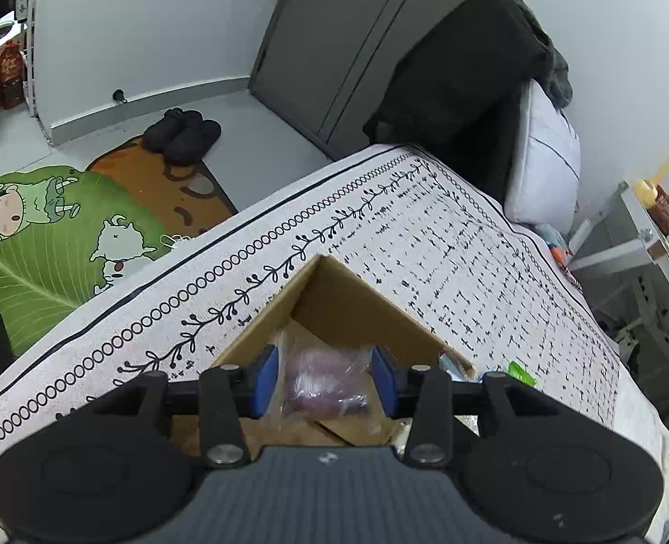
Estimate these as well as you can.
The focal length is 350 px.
[request] Depth of the patterned bedspread at [447, 249] from the viewer?
[reply] About 48 cm
[request] Is the floor mat at [66, 239] nearer to the camera than the point at [142, 331], or the other way round?
[reply] The point at [142, 331]
[request] What's the camera depth reading for the point at [376, 13]?
[reply] About 96 cm
[request] I want to know how far the open cardboard box at [354, 304] is from the camera.
[reply] About 28 cm
[request] How far into the scene is the point at [116, 252], counting from the camera?
[reply] About 76 cm
[request] The point at [577, 334] or the point at [88, 267], which one's closer?
[reply] The point at [577, 334]
[request] Checking: how far is the point at [429, 528] from my camera right now?
[reply] About 4 cm
[request] How much distance lies between the floor mat at [66, 239] and the open cardboard box at [354, 304], point to point?
[reply] About 84 cm
